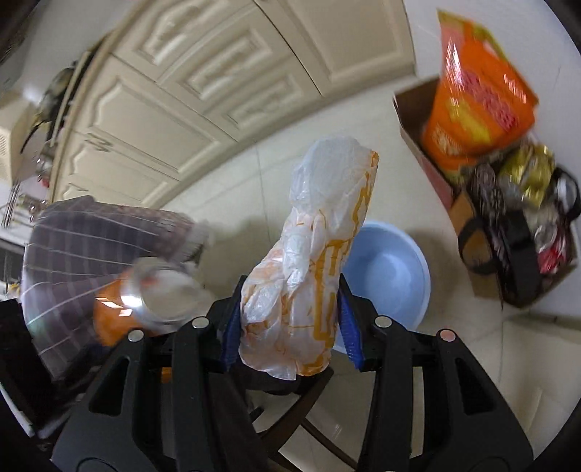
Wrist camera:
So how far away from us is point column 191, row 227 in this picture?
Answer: 39.7 centimetres.
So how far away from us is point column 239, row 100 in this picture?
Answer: 69.8 centimetres.
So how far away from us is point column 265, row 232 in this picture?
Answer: 81.8 centimetres.
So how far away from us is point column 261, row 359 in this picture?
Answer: 9.2 centimetres.
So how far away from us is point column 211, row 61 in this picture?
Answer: 52.3 centimetres.
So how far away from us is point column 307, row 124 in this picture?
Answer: 85.6 centimetres.
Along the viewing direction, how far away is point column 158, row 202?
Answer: 118.3 centimetres.
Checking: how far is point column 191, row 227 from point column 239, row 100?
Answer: 54.0 centimetres.
